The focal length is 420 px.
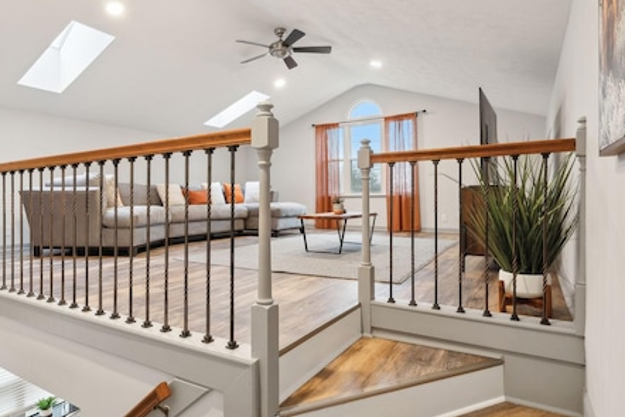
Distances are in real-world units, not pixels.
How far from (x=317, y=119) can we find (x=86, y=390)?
21.7 ft

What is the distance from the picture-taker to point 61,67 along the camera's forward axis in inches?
192

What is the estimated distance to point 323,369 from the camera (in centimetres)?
189

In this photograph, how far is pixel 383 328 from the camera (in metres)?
2.25

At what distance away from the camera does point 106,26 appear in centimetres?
420

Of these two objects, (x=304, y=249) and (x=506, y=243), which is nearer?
(x=506, y=243)

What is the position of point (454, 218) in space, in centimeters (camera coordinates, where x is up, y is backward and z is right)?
(-15, -691, 225)

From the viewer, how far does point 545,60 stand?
362cm

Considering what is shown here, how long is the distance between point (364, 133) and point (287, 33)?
2.90m

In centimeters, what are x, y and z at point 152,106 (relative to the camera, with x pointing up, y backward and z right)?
(149, -598, -236)

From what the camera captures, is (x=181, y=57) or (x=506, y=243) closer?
(x=506, y=243)

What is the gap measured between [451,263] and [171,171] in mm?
4967

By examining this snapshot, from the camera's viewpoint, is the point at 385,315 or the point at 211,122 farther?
the point at 211,122

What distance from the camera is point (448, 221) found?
7.00 meters

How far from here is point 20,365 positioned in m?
2.39

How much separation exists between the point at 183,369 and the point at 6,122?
4.80 m

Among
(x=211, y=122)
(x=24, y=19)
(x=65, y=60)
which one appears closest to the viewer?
(x=24, y=19)

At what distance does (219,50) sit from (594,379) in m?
5.01

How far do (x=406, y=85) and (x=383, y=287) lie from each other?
4.61m

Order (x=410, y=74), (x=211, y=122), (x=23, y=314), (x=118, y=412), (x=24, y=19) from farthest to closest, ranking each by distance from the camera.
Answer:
(x=211, y=122) → (x=410, y=74) → (x=24, y=19) → (x=23, y=314) → (x=118, y=412)

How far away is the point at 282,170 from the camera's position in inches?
329

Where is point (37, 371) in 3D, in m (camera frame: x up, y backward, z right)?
(-0.91, -2.28, -1.55)

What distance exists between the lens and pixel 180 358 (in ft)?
5.40
